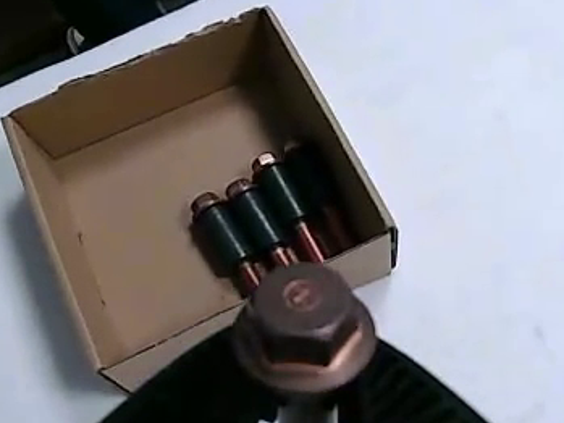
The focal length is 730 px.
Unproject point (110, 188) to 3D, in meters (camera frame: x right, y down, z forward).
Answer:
(-0.096, -0.013, 0.420)

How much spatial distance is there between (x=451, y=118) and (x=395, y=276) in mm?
103

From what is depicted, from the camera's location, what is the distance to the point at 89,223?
0.411 m

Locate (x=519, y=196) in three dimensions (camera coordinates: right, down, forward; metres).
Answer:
(0.128, -0.008, 0.387)

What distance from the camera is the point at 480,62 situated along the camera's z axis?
429 millimetres

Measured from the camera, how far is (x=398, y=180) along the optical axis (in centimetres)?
40.1

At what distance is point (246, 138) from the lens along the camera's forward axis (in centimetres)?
42.4

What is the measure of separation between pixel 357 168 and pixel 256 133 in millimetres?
93

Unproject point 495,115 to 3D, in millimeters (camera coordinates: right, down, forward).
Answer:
(122, -55, 411)

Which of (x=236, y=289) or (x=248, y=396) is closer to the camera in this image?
(x=248, y=396)

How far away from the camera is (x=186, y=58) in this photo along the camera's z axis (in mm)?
407

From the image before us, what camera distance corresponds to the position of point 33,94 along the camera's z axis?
459 mm

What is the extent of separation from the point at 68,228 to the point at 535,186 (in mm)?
252

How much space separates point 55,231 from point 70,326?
0.176ft

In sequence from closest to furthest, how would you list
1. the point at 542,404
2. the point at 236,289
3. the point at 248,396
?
the point at 248,396
the point at 542,404
the point at 236,289

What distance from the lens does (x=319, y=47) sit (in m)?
0.449

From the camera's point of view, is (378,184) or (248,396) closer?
(248,396)

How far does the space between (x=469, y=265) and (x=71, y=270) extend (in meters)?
0.198

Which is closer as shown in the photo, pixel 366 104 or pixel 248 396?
pixel 248 396

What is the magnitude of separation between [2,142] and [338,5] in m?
0.219

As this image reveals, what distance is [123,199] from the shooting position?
1.363 feet

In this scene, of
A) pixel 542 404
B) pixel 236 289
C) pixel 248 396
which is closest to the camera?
pixel 248 396

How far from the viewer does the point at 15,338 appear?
1.275 ft
